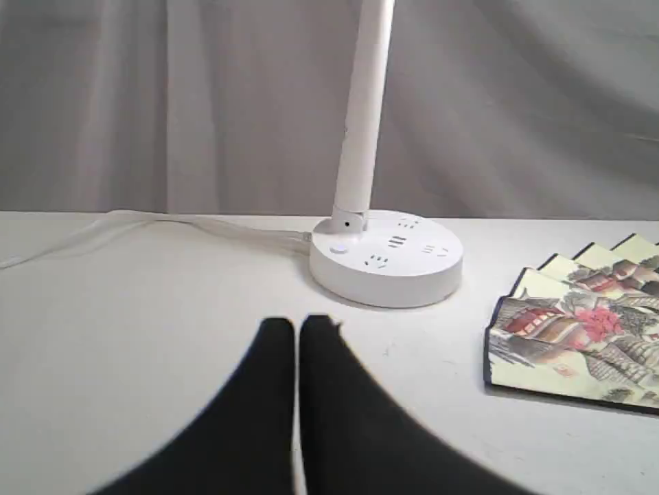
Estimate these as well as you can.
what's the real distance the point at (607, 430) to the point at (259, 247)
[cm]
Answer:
~35.3 centimeters
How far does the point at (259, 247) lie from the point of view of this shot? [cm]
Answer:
~63.8 centimeters
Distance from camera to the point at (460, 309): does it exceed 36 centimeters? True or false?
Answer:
true
